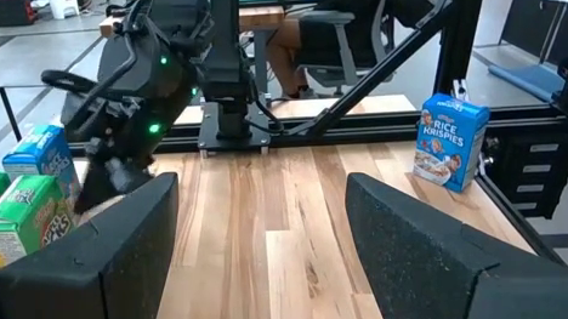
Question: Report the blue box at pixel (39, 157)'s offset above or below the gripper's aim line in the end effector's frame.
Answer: 0.120 m down

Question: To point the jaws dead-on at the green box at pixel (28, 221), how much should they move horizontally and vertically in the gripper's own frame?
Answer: 0.187 m to the left and 0.140 m down

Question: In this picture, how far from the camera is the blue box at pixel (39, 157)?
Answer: 0.414 m

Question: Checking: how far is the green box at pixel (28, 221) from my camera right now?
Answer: 0.338 m

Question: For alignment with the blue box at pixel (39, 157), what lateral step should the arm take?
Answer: 0.215 m to the left

